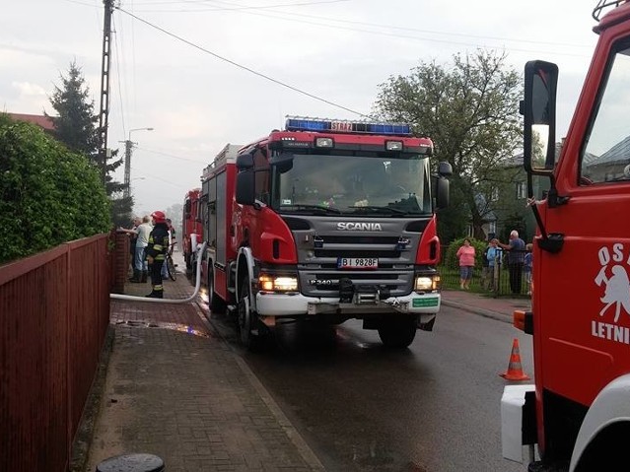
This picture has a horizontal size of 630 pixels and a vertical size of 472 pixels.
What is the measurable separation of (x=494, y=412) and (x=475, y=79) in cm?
3234

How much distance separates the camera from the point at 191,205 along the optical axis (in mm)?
24251

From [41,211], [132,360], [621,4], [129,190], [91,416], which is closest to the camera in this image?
[621,4]

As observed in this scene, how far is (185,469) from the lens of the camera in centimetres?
443

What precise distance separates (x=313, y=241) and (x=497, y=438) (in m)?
3.37

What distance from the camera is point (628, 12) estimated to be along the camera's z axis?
2.54 meters

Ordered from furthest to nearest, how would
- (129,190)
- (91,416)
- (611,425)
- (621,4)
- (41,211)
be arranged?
(129,190), (41,211), (91,416), (621,4), (611,425)

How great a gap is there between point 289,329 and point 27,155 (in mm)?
5772

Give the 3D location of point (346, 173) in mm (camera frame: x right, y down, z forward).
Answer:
(407, -798, 8311)

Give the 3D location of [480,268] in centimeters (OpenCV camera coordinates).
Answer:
(635, 125, 2461)

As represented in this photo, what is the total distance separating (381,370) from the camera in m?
7.91

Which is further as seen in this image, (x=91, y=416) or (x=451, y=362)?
(x=451, y=362)

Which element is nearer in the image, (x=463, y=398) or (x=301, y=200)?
(x=463, y=398)

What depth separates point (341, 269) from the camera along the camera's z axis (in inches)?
314

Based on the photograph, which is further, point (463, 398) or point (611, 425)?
point (463, 398)

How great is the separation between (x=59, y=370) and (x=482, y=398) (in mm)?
4362

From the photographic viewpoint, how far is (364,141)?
8411mm

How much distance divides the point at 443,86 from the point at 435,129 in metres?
2.80

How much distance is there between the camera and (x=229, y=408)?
591 cm

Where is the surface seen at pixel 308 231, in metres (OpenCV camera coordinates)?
(-0.08, -0.06, 7.90)

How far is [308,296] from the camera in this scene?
7895 mm

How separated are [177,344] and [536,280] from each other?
698cm

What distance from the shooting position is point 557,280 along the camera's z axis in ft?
9.08
